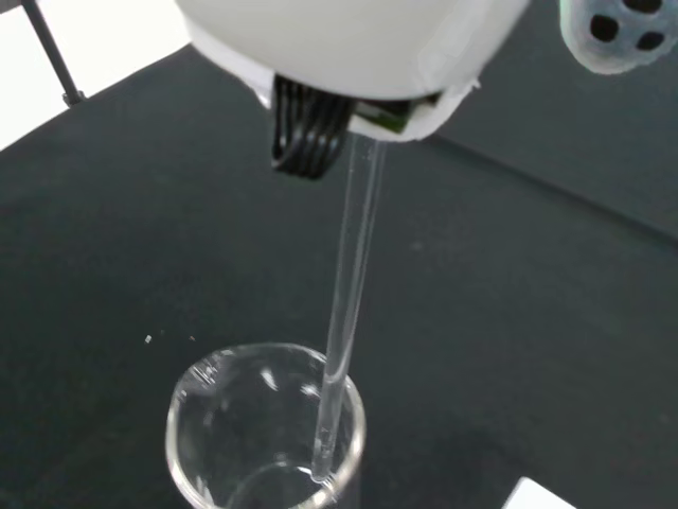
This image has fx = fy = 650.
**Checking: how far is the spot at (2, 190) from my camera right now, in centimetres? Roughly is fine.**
Depth: 46 cm.

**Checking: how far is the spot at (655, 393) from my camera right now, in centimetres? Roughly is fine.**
Depth: 35 cm.

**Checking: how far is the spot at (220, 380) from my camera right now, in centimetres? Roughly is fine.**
Depth: 25 cm.

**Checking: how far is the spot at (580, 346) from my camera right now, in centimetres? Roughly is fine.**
Depth: 37 cm.

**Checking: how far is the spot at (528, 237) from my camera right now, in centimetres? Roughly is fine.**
Depth: 43 cm.

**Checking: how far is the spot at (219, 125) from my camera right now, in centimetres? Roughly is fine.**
Depth: 51 cm.

